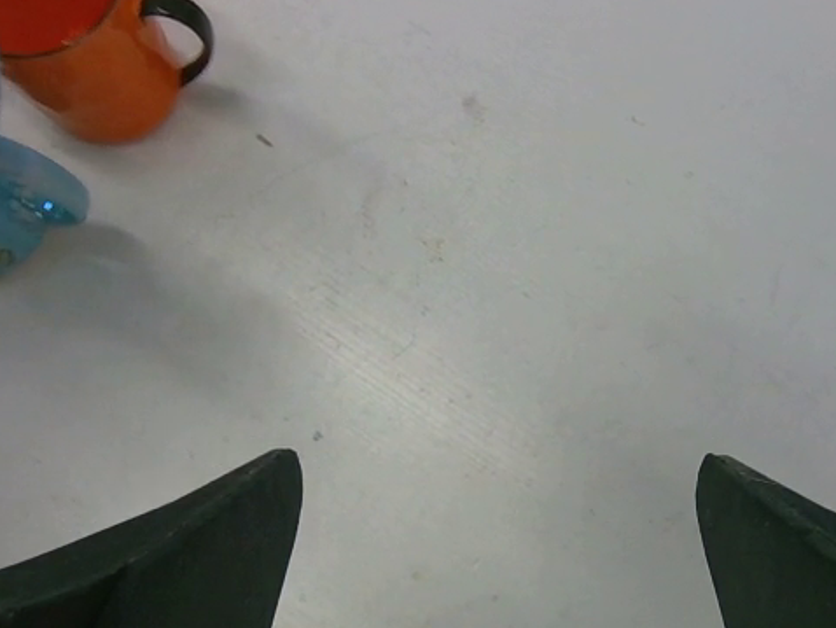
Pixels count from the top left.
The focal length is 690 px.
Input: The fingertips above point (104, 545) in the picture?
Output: Yes.
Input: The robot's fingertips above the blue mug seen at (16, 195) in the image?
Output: No.
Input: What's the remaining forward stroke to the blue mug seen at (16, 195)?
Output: 215 mm along the approach axis.
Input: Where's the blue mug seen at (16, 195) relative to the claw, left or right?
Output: I'd say left.
